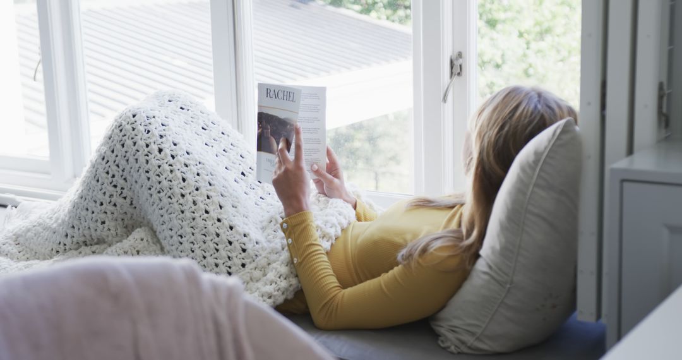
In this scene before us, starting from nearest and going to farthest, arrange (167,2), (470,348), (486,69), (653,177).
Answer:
(653,177) < (470,348) < (486,69) < (167,2)

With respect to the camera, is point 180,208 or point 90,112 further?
point 90,112

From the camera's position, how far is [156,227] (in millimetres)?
1855

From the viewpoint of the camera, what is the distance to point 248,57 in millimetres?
2637

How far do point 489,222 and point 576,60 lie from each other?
74 centimetres

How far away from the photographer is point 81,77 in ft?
9.96

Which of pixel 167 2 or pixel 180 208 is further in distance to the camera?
pixel 167 2

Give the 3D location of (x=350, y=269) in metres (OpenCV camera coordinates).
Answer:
(0.02, 0.20, 1.71)

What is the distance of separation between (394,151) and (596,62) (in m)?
1.01

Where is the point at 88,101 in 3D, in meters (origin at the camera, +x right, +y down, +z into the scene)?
(-1.02, -0.32, 3.07)

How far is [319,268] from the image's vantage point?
167 centimetres

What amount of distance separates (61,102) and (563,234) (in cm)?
229

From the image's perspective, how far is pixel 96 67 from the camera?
3.04 metres

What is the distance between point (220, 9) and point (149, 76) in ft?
1.57

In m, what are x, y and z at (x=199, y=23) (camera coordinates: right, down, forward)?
(-0.51, -0.57, 2.76)

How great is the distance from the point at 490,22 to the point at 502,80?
6.4 inches

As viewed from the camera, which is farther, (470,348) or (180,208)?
(180,208)

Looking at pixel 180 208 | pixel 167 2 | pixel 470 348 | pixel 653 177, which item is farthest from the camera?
pixel 167 2

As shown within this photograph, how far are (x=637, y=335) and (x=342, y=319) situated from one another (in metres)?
0.75

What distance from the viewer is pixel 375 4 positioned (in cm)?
228

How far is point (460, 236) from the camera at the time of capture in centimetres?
151

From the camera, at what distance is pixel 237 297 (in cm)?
71

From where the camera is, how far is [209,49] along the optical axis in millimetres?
2752
